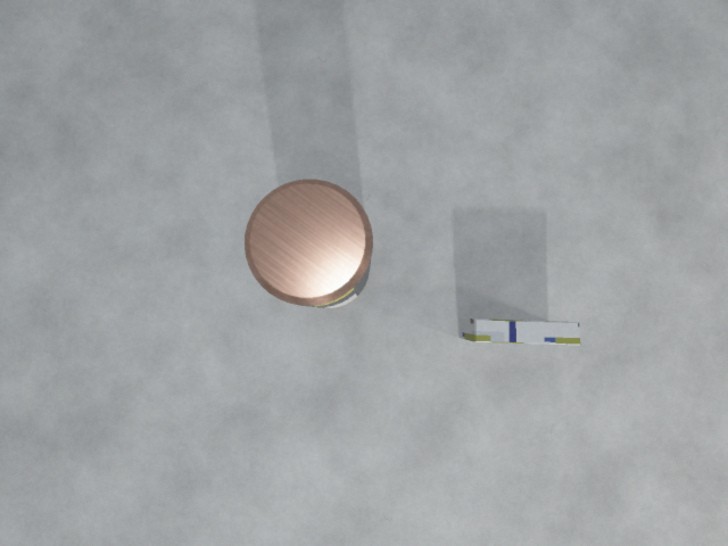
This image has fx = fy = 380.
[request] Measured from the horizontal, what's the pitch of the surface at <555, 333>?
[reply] 0°
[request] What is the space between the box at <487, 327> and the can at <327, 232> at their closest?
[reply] 80mm
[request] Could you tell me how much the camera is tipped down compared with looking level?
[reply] 84°
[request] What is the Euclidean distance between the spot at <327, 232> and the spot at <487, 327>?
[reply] 138mm
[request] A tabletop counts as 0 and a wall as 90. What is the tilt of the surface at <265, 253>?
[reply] 0°
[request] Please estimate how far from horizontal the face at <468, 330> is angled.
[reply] 90°
